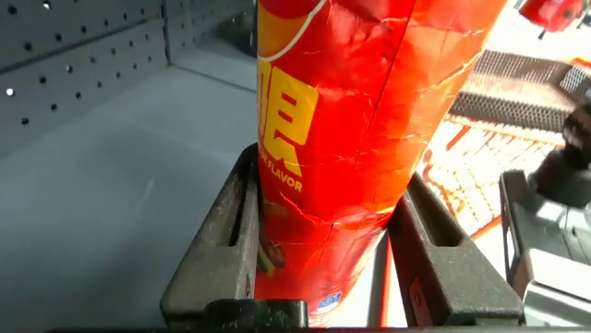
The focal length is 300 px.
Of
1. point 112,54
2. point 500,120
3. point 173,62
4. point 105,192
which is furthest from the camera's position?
point 500,120

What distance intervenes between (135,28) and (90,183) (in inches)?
7.18

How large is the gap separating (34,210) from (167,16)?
0.26 meters

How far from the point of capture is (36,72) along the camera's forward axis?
228 millimetres

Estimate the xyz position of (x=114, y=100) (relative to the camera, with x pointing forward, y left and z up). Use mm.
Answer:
(302, 182, 71)

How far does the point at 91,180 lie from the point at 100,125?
0.07 meters

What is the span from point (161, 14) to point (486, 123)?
0.72 m

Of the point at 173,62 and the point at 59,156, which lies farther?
the point at 173,62

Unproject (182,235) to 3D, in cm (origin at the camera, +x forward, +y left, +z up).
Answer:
(19.5, 7.3, -4.2)

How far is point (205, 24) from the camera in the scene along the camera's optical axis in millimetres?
425

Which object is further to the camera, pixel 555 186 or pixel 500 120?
pixel 500 120

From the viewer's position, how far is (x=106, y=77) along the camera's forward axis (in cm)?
29.1

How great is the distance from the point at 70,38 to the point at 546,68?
119.7 cm

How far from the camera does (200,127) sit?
29.1cm

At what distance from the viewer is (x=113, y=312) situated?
151mm

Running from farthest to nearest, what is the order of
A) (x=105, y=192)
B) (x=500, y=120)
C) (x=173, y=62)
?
(x=500, y=120)
(x=173, y=62)
(x=105, y=192)

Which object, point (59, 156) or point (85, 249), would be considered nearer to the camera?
point (85, 249)

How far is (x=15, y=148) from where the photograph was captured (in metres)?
0.23

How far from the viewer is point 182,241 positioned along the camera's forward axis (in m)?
0.19

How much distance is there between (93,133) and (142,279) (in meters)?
0.16

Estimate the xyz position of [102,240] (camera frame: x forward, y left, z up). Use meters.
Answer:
(0.181, 0.117, -0.042)

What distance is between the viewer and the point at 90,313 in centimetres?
14.8

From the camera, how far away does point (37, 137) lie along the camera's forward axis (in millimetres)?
242
